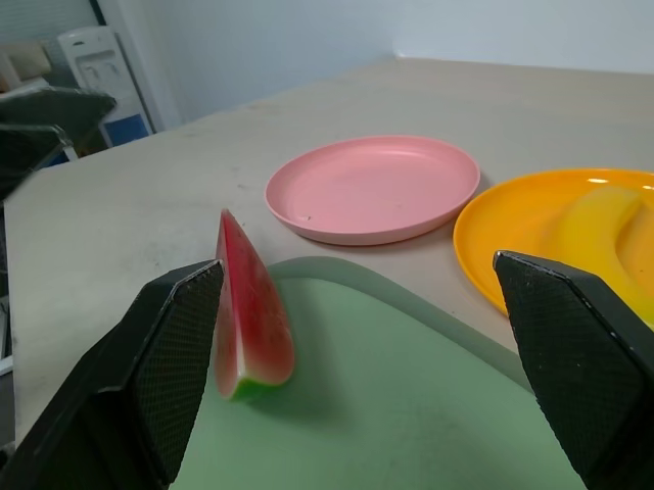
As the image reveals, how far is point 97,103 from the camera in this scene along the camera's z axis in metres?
0.190

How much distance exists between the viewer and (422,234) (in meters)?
0.311

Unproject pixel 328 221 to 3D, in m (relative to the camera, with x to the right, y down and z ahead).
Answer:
(0.006, -0.020, 0.350)

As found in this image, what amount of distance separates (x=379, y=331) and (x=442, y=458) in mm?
79

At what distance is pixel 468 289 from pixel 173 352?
220 millimetres

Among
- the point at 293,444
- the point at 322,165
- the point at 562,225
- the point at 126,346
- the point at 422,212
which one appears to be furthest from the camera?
the point at 322,165

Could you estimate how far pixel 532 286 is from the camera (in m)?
0.084

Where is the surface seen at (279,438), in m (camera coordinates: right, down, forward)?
(-0.020, 0.093, 0.192)

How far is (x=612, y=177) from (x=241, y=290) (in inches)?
11.25

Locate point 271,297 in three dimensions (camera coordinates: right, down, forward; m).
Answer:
(-0.029, 0.031, 0.233)

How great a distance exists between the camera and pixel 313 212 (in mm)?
366

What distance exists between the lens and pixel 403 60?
0.801m

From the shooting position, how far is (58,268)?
1.210 feet

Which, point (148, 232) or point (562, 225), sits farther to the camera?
point (148, 232)

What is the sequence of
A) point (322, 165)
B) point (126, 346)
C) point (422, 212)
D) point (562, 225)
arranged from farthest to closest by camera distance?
point (322, 165)
point (422, 212)
point (562, 225)
point (126, 346)

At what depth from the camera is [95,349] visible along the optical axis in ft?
0.205

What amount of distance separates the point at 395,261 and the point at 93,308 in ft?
0.763

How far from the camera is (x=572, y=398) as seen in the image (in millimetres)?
70

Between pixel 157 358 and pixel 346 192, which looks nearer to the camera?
pixel 157 358

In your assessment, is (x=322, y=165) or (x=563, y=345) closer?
(x=563, y=345)

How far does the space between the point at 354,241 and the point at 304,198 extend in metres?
0.102

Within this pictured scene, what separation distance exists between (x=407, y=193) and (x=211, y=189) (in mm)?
220

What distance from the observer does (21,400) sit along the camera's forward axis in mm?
241
